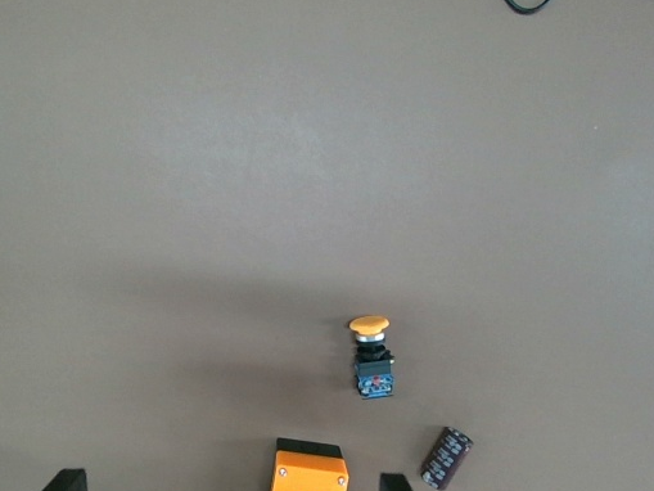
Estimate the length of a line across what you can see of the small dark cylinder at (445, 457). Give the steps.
Real size ≈ 6.6 cm
Edge pixels: (429, 485), (460, 432)
Apparent size = √((460 - 429)² + (485 - 432)²) = 61 px
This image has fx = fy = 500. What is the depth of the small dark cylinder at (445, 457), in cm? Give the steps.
Depth = focal length × real size / apparent size = 500 × 6.6 / 61 = 54.1 cm
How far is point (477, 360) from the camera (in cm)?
52.8
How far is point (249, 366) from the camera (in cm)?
53.1
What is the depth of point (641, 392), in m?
0.53
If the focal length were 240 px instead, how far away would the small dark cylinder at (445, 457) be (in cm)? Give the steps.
Depth = focal length × real size / apparent size = 240 × 6.6 / 61 = 26.0 cm
